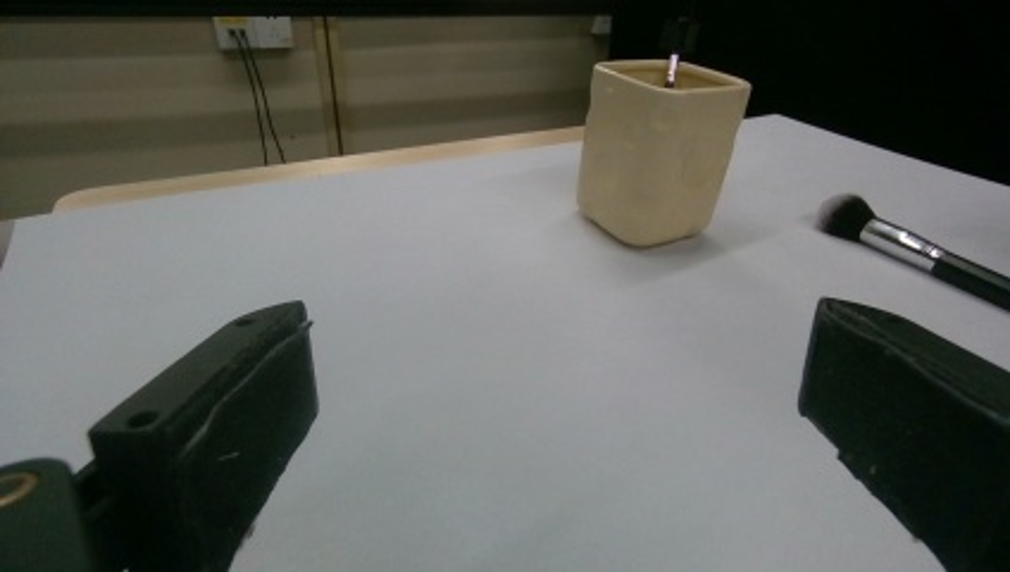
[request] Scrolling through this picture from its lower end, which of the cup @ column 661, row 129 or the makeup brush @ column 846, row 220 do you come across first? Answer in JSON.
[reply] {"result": "the makeup brush"}
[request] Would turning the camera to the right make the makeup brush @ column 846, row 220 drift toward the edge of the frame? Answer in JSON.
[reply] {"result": "no"}
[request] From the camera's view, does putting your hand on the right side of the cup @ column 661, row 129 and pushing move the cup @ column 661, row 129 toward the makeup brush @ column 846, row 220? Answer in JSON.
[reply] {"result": "no"}
